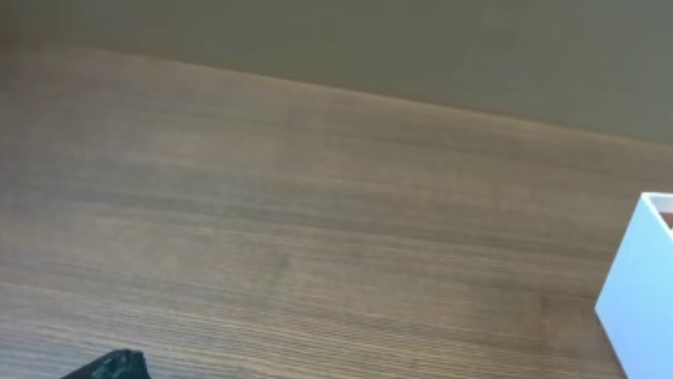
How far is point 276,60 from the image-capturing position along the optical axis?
63.2 centimetres

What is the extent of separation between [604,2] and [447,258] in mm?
319

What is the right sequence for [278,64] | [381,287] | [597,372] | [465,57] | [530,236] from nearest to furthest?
[597,372] < [381,287] < [530,236] < [465,57] < [278,64]

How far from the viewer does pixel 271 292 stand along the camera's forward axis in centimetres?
36.4

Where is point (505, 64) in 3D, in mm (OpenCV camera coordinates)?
(173, -128, 583)

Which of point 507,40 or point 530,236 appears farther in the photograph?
point 507,40

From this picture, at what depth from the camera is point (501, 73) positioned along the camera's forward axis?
1.930ft

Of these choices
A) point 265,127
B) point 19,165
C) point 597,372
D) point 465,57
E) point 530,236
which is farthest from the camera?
point 465,57

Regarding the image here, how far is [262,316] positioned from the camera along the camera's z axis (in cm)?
34.8

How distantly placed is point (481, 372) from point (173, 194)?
25.1cm

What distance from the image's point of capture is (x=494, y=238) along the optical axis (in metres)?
0.424

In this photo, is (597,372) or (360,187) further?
(360,187)

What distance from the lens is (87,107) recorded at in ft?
1.798

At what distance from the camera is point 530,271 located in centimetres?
39.6

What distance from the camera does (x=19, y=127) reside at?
0.509 meters

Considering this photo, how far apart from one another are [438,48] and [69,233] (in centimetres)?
36.9

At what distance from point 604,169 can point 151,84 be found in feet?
1.453

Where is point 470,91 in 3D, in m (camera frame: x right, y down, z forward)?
(0.142, -0.103, 0.606)

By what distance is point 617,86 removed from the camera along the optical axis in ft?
1.867

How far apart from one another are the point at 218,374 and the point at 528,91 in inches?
16.88

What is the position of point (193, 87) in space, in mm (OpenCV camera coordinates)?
(-136, -99, 600)

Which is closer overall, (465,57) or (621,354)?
(621,354)

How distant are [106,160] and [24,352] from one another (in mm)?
187
